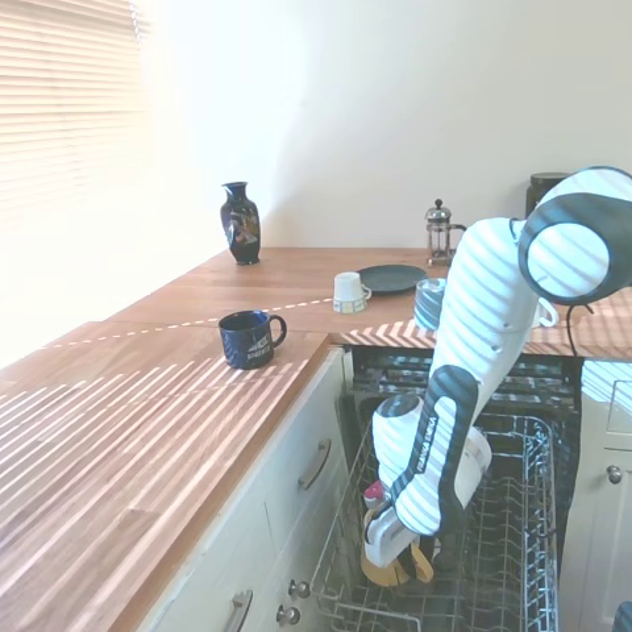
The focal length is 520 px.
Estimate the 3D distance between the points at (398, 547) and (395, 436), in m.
0.206
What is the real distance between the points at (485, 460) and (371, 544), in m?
0.227
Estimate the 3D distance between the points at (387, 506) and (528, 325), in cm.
37.8
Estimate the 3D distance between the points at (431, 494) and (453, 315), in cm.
23.4
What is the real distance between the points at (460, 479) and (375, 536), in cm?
21.6
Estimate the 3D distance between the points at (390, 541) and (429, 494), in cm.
19.1
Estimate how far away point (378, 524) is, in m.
0.808
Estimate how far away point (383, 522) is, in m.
0.812
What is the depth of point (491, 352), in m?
0.624
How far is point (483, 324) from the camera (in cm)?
62.1
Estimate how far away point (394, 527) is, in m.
0.816
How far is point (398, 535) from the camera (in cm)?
82.9
